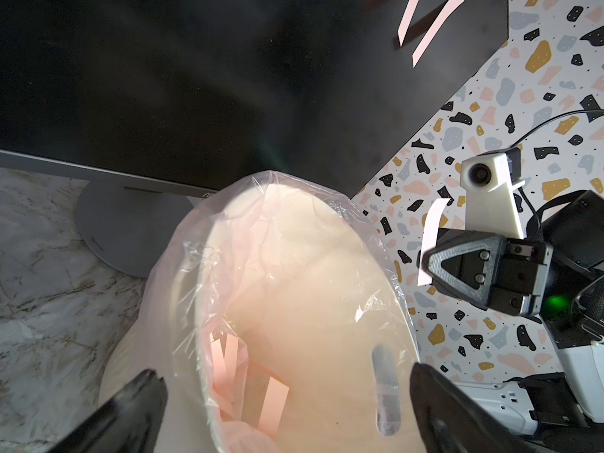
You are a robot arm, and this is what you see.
- The spot at x=204, y=41: less than 10 cm from camera? Yes or no?
- no
- Is the separation between the spot at x=475, y=416 and the camera under 3.6 cm? Yes or no?
- no
- Pick the farther one: the spot at x=568, y=26 or the spot at x=283, y=191. Use a full sentence.
- Ranking the spot at x=568, y=26 and the spot at x=283, y=191 by depth, the farther comes out as the spot at x=568, y=26.
- how far away is the spot at x=339, y=361 from the camera in this shot
Use centimetres. Use a full sentence.
- From the lens, the spot at x=339, y=361 is about 32.1 cm away.
- Along the viewing direction, how far away is the spot at x=6, y=213? Use centimetres. Use a full sentence.
- The spot at x=6, y=213 appears at a camera distance of 30.0 cm.
- I need to know: is the spot at x=34, y=240 over 67 cm from the camera? Yes or no?
- no
